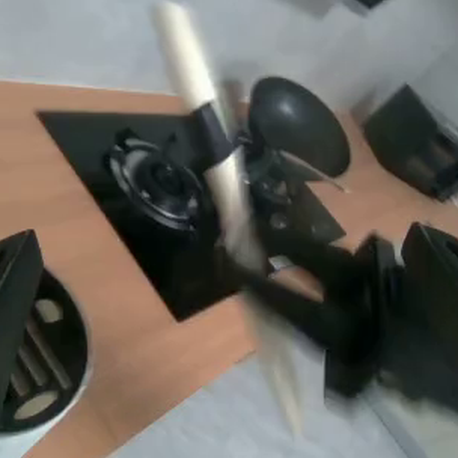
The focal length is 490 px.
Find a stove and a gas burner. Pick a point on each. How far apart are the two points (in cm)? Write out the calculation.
Stove: at (127, 152), depth ≈ 80.8 cm
Gas burner: at (161, 186), depth ≈ 80.5 cm
Difference across the image ≈ 8.0 cm
Depth difference = 80.8 − 80.5 = 0.3 cm
Distance = √(difference across the image² + depth difference²) = √(8.0² + 0.3²) = 8.0 cm
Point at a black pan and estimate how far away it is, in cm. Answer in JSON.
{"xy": [296, 125], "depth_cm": 107.0}
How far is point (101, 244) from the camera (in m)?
0.673
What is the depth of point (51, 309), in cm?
32.8
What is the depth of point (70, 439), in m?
0.493
